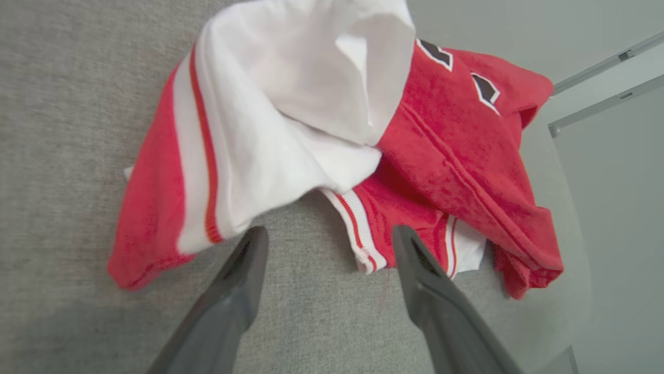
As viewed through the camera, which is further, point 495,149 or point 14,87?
point 495,149

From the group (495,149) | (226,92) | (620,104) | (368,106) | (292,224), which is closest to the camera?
(226,92)

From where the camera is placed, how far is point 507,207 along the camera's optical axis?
0.204 meters

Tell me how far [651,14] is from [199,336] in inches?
50.88

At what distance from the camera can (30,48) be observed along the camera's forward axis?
0.110 metres

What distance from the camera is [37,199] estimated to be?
10.1 centimetres

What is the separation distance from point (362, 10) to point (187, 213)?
0.280 feet

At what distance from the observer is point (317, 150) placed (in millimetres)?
134

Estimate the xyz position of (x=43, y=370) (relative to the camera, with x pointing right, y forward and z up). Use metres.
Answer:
(-0.093, 0.093, -0.059)

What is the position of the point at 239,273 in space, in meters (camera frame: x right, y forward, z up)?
(-0.025, 0.083, -0.023)

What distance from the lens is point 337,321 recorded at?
0.164 m

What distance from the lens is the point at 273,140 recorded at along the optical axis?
0.098 m

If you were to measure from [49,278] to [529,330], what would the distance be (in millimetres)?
365

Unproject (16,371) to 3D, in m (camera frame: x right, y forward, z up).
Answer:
(-0.099, 0.089, -0.057)

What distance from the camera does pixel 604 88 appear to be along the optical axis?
1.014 m

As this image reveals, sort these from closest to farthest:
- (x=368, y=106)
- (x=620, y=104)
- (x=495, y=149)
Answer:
1. (x=368, y=106)
2. (x=495, y=149)
3. (x=620, y=104)

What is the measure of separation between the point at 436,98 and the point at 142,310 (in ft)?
0.597

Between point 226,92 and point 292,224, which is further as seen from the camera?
point 292,224

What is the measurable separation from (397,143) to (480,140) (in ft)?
0.235

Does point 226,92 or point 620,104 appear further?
point 620,104

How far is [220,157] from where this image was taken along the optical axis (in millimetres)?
96

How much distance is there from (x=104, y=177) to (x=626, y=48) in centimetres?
136.3

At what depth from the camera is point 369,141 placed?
142mm
